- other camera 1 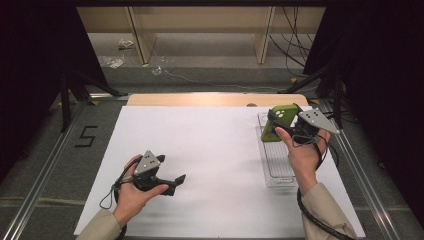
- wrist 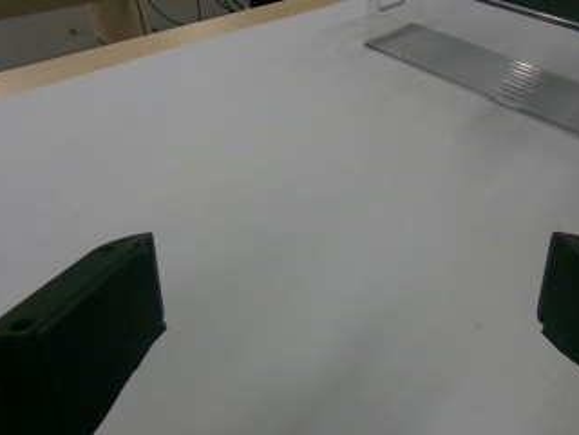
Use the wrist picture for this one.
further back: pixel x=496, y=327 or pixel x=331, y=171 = Pixel x=331, y=171.
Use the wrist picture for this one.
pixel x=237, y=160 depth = 26.9 centimetres.
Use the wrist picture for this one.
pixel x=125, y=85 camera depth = 33.3 centimetres.
